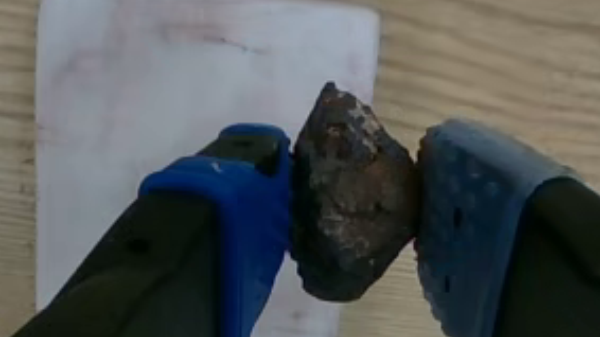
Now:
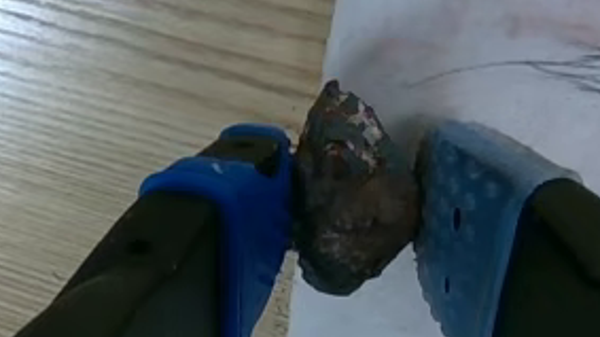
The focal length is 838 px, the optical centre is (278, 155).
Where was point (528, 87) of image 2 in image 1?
[181, 75]
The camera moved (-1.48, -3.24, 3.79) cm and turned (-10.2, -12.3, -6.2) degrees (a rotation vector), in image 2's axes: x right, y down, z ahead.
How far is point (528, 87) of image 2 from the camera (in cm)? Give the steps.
Same point in image 1: (181, 75)
Lens distortion: small
Corrected for the turn = (181, 75) rotated by (10.2, 12.3, 6.2) degrees = (379, -81)
Disparity in y = -81 − 87 = -168 px
Pixels from centre = -81 − 155 = -236 px
Depth = (focal length × move down − pixels from centre × move ahead) / disparity = (838 × (-3.24) − (-236) × 3.79) / (-168) = (-2715.12 − (-894.44)) / (-168) = -1820.68 / (-168) = 10.8 cm
